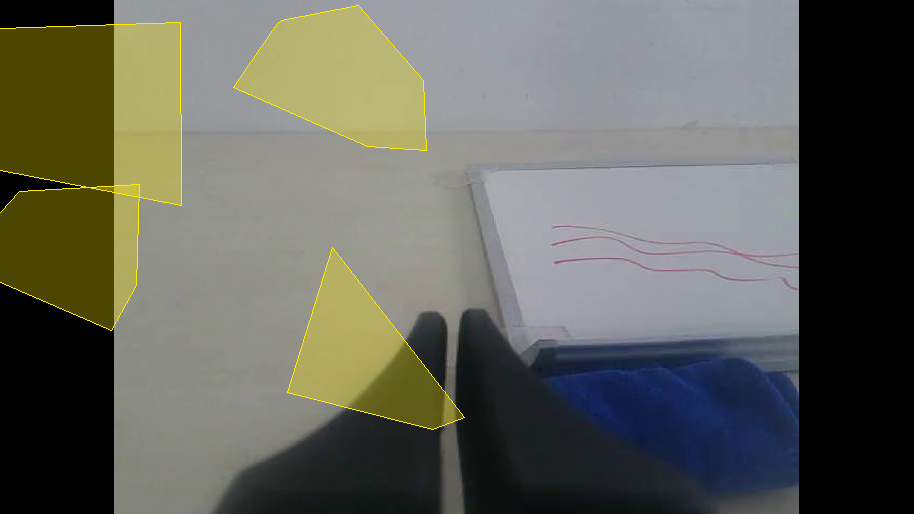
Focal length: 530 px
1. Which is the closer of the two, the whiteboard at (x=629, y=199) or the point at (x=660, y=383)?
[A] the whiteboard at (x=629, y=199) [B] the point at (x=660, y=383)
B
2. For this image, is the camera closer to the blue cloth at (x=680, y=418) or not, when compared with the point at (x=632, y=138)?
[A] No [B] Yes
B
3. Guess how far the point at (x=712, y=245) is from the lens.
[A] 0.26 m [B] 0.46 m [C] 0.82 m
B
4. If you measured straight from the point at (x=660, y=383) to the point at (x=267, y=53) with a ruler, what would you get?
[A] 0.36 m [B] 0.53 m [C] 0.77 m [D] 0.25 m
B
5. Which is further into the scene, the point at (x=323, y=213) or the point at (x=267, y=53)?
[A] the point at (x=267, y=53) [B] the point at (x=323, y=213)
A
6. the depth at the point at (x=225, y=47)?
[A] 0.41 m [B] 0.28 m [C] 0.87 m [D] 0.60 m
D
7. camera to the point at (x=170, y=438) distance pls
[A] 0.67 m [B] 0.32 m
B
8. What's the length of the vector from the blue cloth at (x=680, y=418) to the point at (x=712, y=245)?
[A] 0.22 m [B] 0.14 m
A
